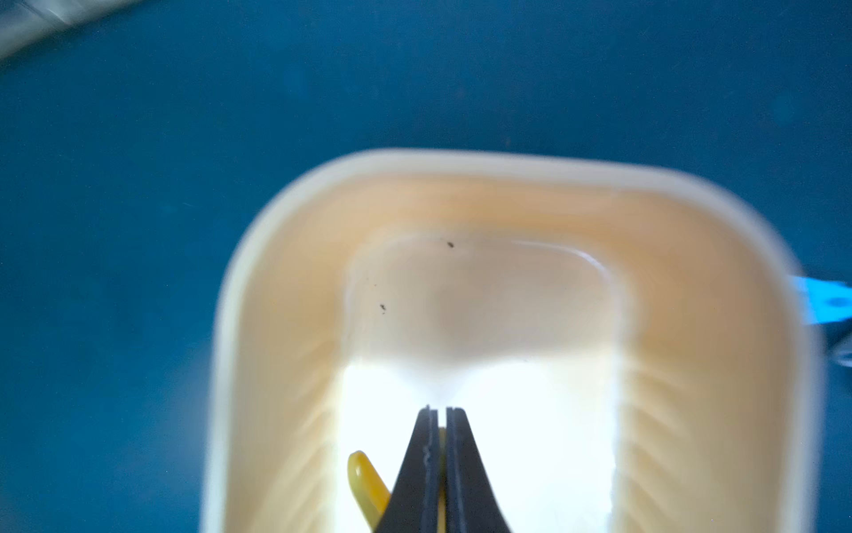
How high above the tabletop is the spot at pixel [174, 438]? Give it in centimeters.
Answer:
0.0 cm
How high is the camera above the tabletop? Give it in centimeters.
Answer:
15.3 cm
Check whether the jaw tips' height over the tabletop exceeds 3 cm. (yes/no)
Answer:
Yes
